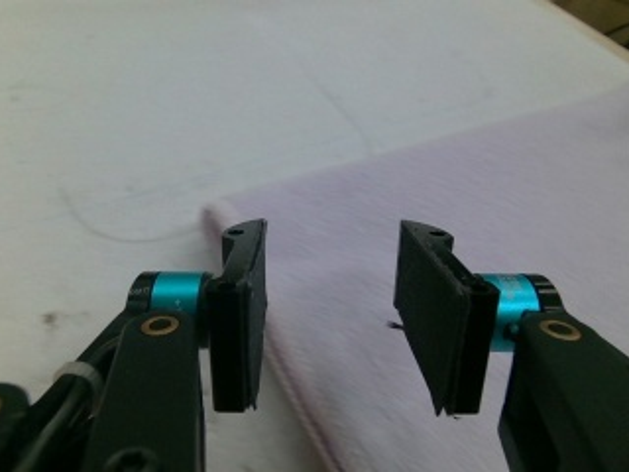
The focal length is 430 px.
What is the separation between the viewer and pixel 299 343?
145mm

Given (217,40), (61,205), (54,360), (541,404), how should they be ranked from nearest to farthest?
(541,404) → (54,360) → (61,205) → (217,40)

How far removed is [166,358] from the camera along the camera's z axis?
0.060m

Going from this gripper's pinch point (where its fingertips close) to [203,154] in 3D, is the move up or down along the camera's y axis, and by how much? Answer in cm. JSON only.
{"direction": "up", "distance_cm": 4.4}

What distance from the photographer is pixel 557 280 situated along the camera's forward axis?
0.197 m

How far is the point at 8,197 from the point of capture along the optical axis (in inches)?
5.84

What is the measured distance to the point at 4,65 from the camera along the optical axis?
0.190m

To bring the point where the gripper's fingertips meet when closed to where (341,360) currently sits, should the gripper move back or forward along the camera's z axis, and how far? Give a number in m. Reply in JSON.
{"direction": "forward", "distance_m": 0.031}

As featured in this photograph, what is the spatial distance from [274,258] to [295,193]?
0.037 metres

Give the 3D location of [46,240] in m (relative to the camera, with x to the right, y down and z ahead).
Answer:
(-0.093, 0.002, 0.142)

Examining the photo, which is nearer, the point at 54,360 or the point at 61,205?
the point at 54,360

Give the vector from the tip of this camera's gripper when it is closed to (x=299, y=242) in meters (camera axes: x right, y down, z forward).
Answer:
(-0.009, -0.005, 0.057)

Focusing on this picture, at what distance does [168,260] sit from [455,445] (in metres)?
0.114

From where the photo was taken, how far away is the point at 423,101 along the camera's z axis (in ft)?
0.871

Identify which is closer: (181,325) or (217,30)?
(181,325)

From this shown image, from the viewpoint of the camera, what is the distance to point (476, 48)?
0.337m

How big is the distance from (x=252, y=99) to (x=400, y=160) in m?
0.083

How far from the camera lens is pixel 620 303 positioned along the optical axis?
19.9 cm

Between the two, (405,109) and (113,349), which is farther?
(405,109)

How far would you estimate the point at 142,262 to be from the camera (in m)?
0.147

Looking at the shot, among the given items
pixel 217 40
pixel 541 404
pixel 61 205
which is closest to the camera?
pixel 541 404

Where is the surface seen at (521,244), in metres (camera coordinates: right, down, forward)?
(0.097, 0.004, 0.206)

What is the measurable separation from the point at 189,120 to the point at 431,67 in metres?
0.179

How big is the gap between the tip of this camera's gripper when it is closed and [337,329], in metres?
0.046

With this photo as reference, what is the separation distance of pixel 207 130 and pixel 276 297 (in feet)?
0.303

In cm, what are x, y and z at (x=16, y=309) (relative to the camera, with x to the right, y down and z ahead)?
(-9.2, 2.3, 12.6)

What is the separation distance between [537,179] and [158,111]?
20.5cm
